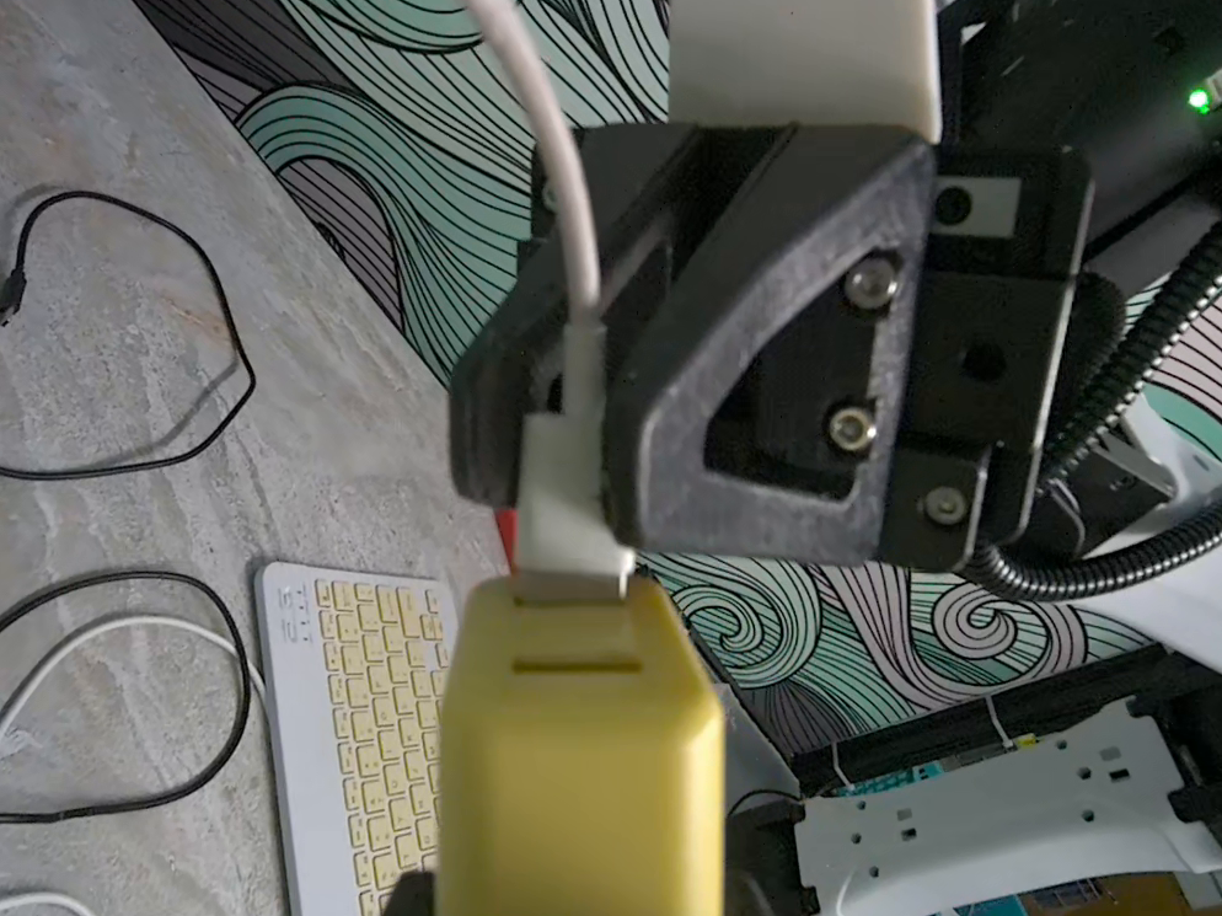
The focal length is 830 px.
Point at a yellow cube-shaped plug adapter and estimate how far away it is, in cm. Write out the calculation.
Location: (575, 893)
Edge pixels: (439, 872), (722, 874)
Size in pixels = √((722 − 439)² + (874 − 872)²) = 283 px
Actual size ≈ 2.6 cm
Depth = focal length × actual size ÷ size in pixels = 830 × 2.6 ÷ 283 = 7.6 cm
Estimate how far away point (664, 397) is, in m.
0.093
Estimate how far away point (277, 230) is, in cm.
56.5
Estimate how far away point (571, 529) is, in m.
0.098
